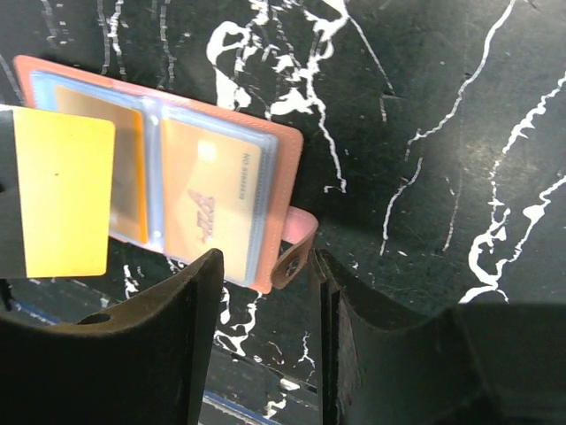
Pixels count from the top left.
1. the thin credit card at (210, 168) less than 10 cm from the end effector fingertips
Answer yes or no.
Yes.
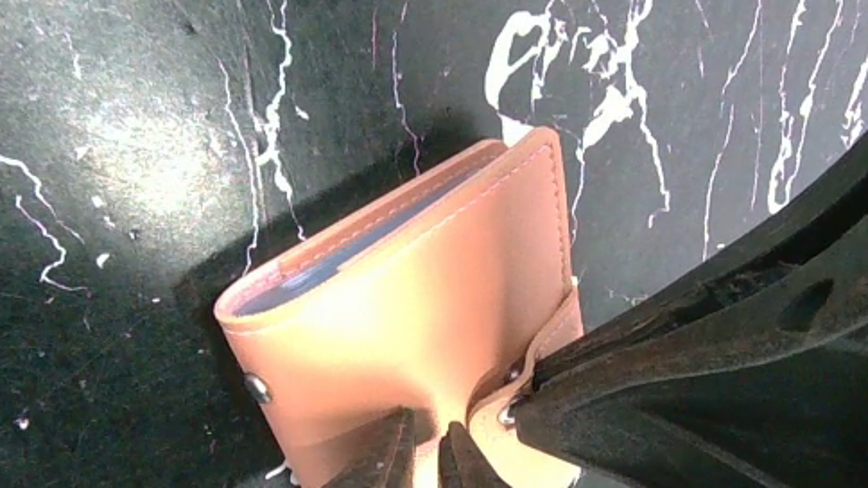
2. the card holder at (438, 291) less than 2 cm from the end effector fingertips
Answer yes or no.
No.
